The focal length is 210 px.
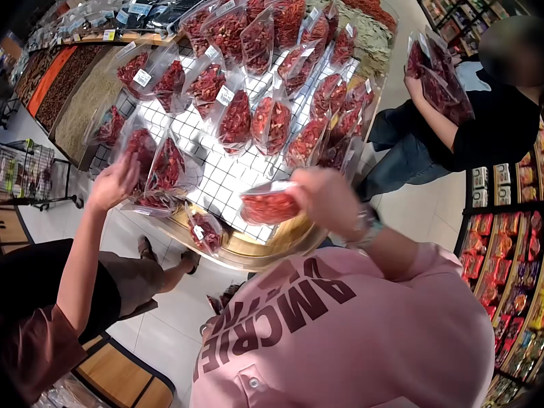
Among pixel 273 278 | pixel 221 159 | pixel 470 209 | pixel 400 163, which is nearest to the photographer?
pixel 273 278

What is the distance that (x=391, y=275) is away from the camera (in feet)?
0.878

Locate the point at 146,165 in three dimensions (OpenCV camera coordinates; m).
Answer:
(-0.307, -0.093, 0.438)

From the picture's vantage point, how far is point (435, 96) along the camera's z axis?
0.376 meters

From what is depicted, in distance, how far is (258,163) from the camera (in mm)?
543

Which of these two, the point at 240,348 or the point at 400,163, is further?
the point at 400,163

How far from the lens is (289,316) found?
212 mm

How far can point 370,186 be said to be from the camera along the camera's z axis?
117.9 cm

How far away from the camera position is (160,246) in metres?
1.285

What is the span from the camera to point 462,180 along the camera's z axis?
1.450 metres

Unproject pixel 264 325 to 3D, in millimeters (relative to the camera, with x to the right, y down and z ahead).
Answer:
(-10, 146, 221)

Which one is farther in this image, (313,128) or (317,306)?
(313,128)

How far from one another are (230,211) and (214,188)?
79mm

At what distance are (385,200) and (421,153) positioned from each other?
0.873 m

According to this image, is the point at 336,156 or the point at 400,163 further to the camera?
the point at 400,163

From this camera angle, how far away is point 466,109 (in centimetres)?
32.3

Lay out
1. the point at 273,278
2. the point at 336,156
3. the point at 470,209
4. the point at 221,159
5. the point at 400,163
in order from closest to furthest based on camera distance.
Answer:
the point at 273,278 → the point at 336,156 → the point at 221,159 → the point at 400,163 → the point at 470,209

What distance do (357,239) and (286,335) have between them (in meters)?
0.148

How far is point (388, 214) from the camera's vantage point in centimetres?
153.0

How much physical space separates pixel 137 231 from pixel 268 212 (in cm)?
133.7

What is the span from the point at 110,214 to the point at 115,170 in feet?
4.142

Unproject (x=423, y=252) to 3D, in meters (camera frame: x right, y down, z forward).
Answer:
(0.232, 0.075, 0.254)

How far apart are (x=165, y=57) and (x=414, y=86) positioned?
2.512 feet
